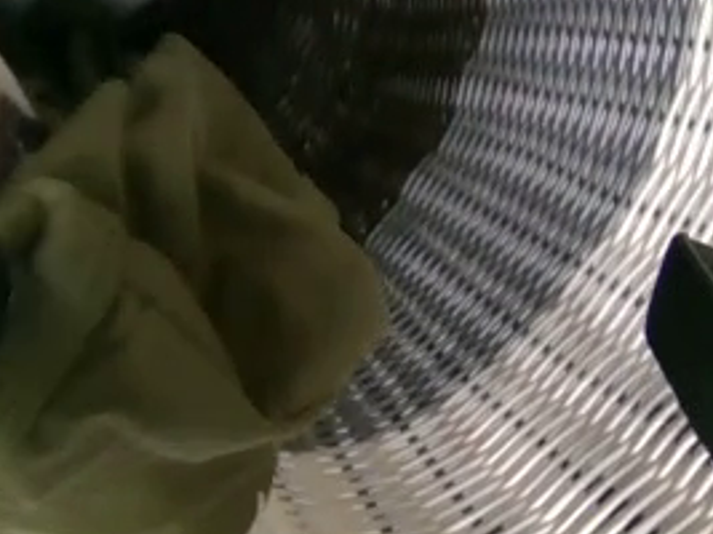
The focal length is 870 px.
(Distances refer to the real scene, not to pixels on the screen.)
Operator: I'd like to know the distance between the spot at pixel (313, 108) and the spot at pixel (369, 28).
Robot: 2.6 in
Operator: How far away from the viewer does the spot at pixel (556, 100) sit?
Robot: 18.1 in
Operator: Give me the depth of the spot at pixel (639, 22).
Robot: 16.3 in
Operator: For this image, determine the depth of the spot at pixel (313, 108).
Robot: 23.5 in
Operator: Which is closer: the spot at pixel (369, 28), the spot at pixel (372, 516)?
Robot: the spot at pixel (372, 516)
